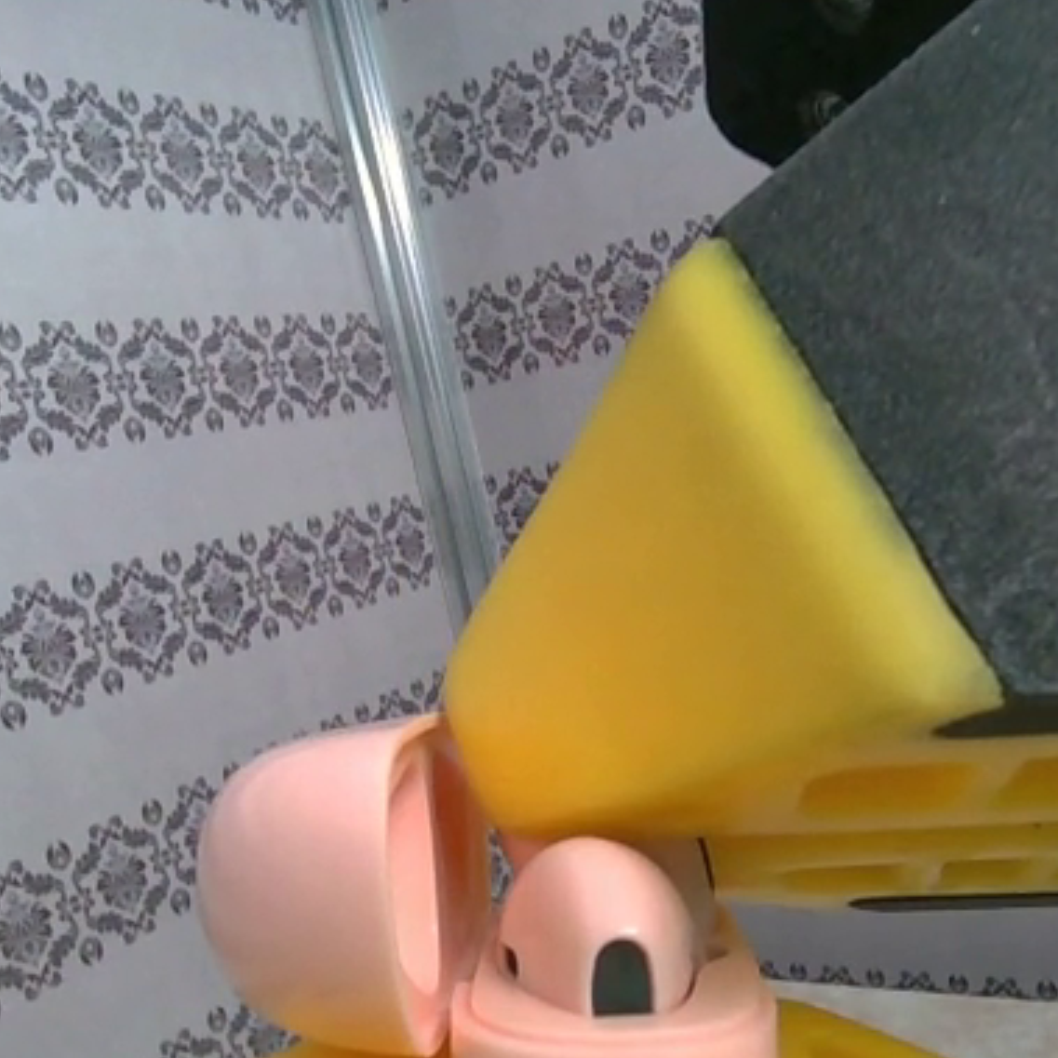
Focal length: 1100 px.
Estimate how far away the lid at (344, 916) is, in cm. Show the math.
True span ≈ 2.1 cm
Endpoints: (344, 729), (344, 1048)
Span in pixels = 1048 - 729 = 319 px
Depth = focal length × true span / span in pixels = 1100 × 2.1 / 319 = 7.2 cm
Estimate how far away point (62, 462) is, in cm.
59.4
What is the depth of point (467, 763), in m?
0.082
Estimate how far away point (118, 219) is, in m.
0.635
